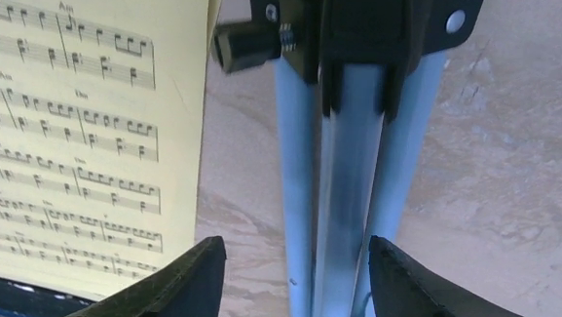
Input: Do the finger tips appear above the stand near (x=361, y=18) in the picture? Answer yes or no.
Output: No.
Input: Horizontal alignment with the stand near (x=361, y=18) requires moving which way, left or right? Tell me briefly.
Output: I'm going with right.
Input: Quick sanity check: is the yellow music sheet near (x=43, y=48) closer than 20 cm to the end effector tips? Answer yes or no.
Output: Yes.
